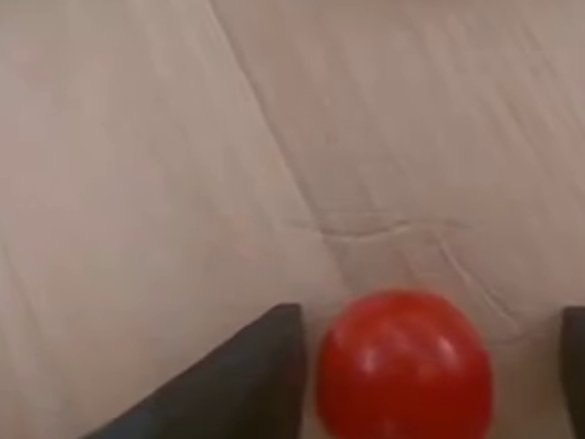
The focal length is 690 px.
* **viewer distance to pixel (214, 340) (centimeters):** 11
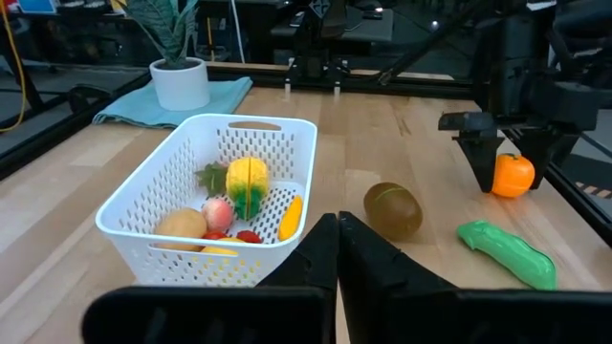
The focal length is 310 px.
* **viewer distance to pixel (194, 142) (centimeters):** 35
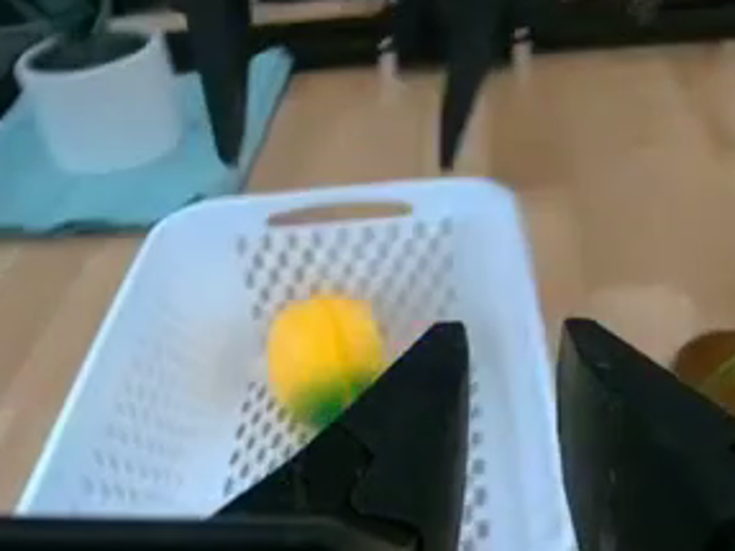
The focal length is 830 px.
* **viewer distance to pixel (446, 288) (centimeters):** 36
